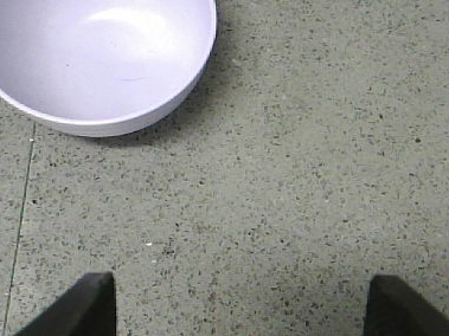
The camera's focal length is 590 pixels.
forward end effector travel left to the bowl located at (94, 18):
28.2 cm.
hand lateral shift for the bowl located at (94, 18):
Left by 9.1 cm.
